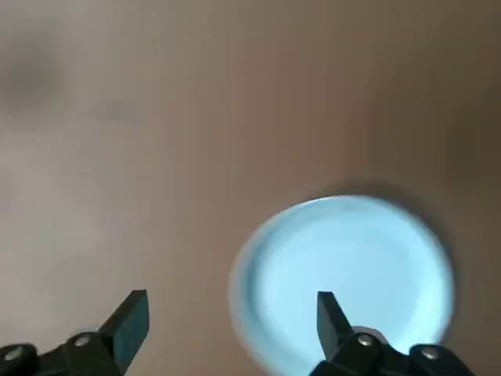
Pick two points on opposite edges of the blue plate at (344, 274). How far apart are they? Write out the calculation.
True size ≈ 21.1 cm
Edges: (229, 305), (448, 256)
Size in the image = √((448 - 229)² + (305 - 256)²) = 224 px
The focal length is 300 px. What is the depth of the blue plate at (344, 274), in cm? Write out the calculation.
Distance = focal length · true size / size in the image = 300 · 21.1 / 224 = 28.3 cm
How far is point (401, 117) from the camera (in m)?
0.264
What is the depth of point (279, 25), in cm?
26.3
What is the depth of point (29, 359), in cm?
9.2
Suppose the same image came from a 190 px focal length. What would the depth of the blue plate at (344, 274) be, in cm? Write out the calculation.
Distance = focal length · true size / size in the image = 190 · 21.1 / 224 = 17.9 cm
